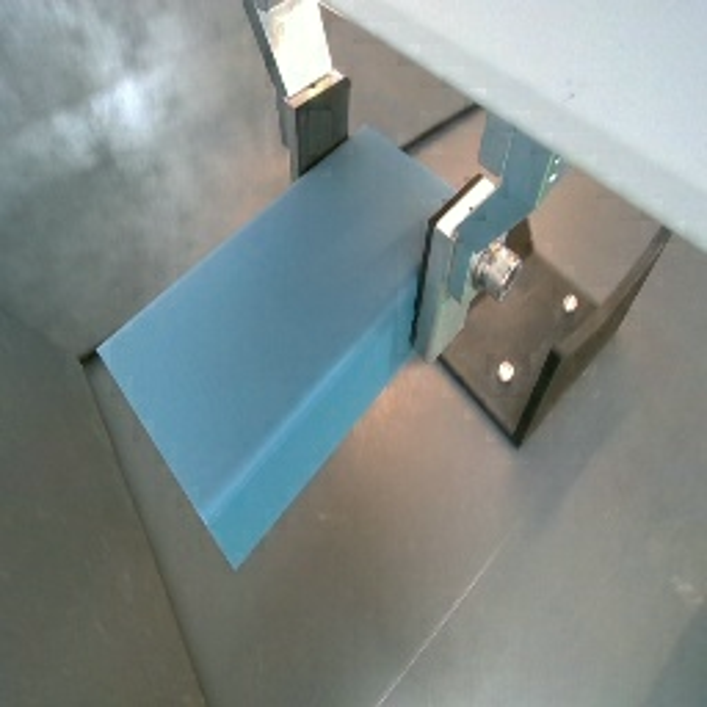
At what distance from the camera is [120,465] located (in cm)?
27.4

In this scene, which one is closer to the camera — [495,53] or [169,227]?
[495,53]

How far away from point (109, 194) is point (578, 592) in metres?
0.36

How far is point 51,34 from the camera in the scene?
29.3 centimetres

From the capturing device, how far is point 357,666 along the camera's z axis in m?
0.22

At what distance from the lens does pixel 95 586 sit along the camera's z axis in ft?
0.68

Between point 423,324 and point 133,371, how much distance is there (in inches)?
3.27

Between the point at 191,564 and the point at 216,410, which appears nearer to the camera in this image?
the point at 216,410

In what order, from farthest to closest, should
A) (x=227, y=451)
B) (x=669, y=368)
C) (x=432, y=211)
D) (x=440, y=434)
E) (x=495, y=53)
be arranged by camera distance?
(x=669, y=368) > (x=440, y=434) > (x=432, y=211) > (x=227, y=451) > (x=495, y=53)

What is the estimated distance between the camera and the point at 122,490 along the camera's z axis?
255 millimetres

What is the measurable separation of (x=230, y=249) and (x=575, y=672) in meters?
0.23

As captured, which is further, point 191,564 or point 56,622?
point 191,564

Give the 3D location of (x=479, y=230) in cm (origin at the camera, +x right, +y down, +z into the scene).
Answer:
(3.3, -2.3, 10.7)

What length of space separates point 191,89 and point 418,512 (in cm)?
28.8

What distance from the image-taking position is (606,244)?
366 mm

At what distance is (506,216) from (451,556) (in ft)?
0.60

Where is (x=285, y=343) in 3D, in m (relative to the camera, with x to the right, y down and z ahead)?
(-0.016, -0.003, 0.117)

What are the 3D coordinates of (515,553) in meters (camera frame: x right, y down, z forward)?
(0.098, 0.085, 0.247)

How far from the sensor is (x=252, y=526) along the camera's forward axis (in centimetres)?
11.5

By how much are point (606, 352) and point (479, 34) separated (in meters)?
0.30

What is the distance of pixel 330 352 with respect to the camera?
0.12m

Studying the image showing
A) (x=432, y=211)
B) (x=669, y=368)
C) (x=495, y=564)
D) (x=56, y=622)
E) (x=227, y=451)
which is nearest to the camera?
(x=227, y=451)

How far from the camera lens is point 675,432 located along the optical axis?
282mm
